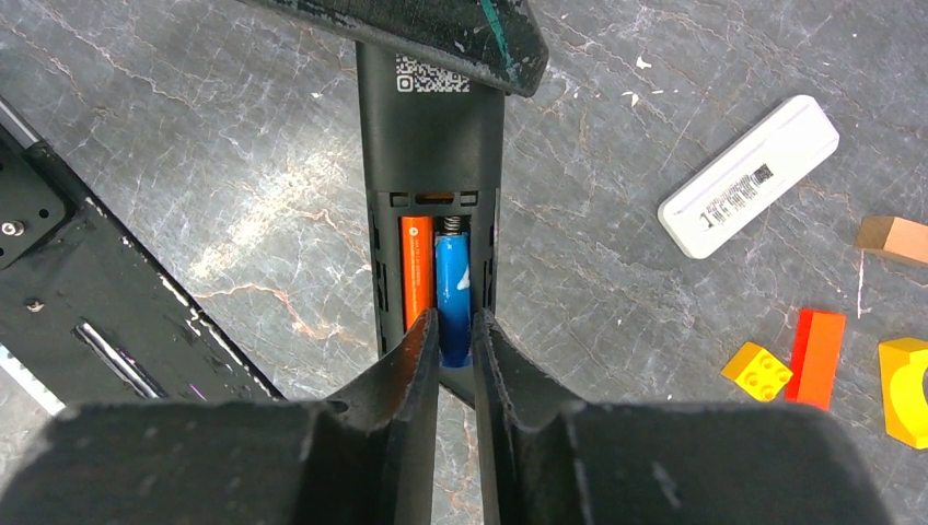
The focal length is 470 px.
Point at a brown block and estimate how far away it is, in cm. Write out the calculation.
Pixel: (891, 235)
Endpoints: (890, 258), (901, 218)
Span in pixels = √((901 − 890)² + (258 − 218)²) = 41 px
Physical span ≈ 2.8 cm
Distance = focal length × physical span / span in pixels = 470 × 2.8 / 41 = 32.1 cm
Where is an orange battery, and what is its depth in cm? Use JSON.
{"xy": [417, 226], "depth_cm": 13.8}
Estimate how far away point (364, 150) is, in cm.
13.1
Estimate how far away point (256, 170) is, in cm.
32.5
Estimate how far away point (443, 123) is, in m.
0.125
